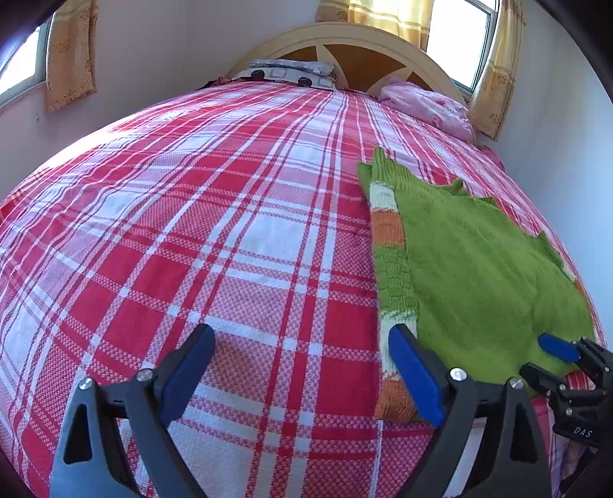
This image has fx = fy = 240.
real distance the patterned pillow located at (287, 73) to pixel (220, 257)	138.2 cm
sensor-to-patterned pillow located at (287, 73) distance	102.4 cm
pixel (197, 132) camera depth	31.6 cm
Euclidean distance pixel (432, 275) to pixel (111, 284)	21.7 cm
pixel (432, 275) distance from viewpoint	13.9 cm
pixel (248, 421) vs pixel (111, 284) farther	pixel (111, 284)
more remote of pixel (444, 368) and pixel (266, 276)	pixel (266, 276)
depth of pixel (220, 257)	15.3 cm
